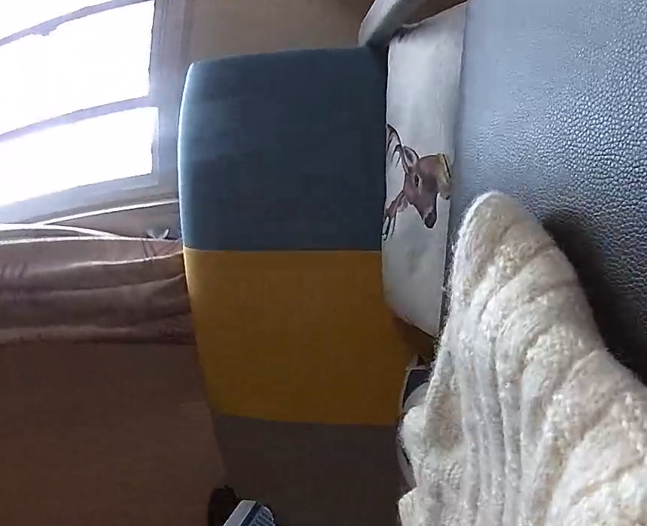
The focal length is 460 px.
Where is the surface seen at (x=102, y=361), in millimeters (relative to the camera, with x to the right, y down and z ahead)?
(-654, 242, 1219)

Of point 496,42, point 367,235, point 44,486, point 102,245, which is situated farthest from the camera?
point 44,486

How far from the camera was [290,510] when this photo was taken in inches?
43.35

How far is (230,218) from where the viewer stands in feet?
2.908

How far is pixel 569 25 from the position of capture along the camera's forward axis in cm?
14.8

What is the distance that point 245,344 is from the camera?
3.142 feet

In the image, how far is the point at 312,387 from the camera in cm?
95.8

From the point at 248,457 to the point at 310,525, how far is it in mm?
278

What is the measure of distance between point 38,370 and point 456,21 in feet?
4.517

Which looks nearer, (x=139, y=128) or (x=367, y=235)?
(x=367, y=235)

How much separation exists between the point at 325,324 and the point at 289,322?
0.074m

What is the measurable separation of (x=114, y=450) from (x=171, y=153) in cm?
90.2

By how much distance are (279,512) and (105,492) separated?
27.41 inches

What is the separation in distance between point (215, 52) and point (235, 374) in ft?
2.546

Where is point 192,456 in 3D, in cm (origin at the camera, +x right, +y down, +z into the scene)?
(-42.8, 56.6, 130.6)

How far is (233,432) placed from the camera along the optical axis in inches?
41.16

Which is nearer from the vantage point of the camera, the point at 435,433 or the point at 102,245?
the point at 435,433

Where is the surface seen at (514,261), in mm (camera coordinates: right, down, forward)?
(69, -2, 160)

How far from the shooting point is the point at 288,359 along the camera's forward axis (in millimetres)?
947

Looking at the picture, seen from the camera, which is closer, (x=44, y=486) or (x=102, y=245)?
(x=102, y=245)

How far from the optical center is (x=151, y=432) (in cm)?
128.3

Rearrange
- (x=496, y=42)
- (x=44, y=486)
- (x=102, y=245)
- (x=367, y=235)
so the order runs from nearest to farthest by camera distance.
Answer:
1. (x=496, y=42)
2. (x=367, y=235)
3. (x=102, y=245)
4. (x=44, y=486)

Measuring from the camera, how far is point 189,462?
51.64 inches
